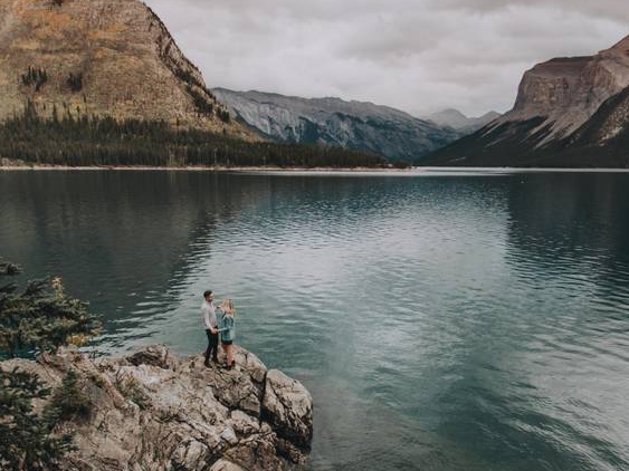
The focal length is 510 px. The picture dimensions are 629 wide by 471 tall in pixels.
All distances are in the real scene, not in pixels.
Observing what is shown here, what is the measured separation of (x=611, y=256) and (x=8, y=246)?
77.4 metres

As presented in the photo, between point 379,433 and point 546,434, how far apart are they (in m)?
8.67

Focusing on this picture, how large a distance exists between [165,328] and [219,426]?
19.1m

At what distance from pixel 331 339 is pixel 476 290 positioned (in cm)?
1903

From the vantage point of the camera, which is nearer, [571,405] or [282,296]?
[571,405]

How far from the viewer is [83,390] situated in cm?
2144

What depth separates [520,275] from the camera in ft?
180

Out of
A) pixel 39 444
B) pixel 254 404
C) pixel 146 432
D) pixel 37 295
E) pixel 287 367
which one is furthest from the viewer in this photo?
pixel 287 367

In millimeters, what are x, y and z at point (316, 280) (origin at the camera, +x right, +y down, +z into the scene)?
(492, 4997, 55068)

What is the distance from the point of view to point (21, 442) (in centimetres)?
890

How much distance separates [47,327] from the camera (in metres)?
9.59

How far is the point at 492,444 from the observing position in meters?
23.9

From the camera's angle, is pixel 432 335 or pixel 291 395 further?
pixel 432 335

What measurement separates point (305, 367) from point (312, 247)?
129 feet

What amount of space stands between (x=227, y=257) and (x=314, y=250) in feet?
38.4

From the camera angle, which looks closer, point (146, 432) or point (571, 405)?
point (146, 432)

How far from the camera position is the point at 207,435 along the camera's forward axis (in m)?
22.2

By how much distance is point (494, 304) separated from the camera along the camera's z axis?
148ft

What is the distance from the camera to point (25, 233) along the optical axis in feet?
260

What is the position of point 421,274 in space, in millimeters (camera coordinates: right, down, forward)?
(12567, 4536, 57388)

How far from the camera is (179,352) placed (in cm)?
3634

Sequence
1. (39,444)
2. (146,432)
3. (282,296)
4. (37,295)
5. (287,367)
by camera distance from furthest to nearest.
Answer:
(282,296) → (287,367) → (146,432) → (37,295) → (39,444)

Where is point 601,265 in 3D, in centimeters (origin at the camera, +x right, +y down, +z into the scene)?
(3523, 363, 5787)
